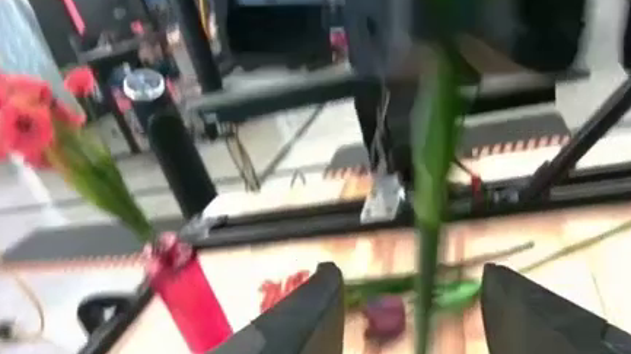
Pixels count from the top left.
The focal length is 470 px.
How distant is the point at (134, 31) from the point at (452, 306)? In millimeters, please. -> ~4169 millimeters
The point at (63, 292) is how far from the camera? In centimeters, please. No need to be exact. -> ~267 centimeters
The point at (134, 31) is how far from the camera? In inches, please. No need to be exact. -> ~161 inches
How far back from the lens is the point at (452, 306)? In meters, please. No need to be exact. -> ~0.46 meters
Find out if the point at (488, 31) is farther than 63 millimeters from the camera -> yes
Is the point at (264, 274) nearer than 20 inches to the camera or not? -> no
